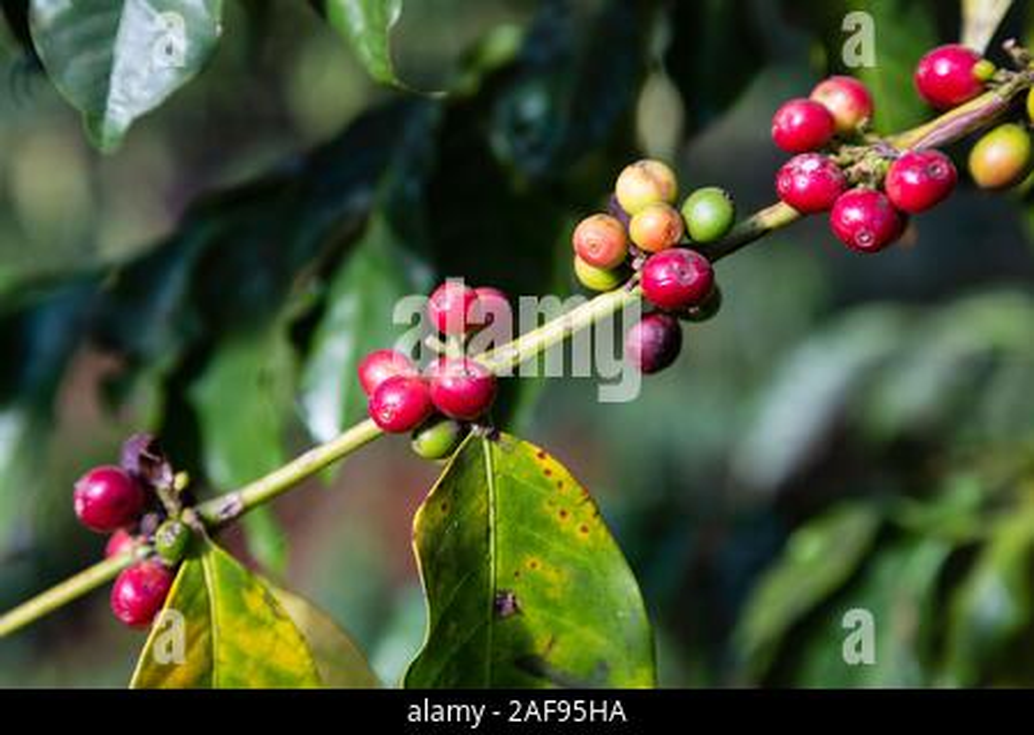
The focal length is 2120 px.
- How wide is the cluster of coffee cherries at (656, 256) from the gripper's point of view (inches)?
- about 1.2 in
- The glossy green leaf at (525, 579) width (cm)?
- about 5.1 cm
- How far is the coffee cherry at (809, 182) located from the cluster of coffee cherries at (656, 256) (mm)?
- about 33 mm
